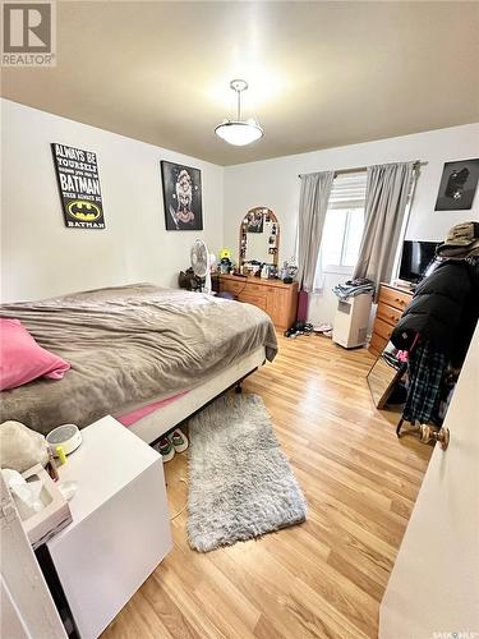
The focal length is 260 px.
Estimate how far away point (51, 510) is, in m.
0.730
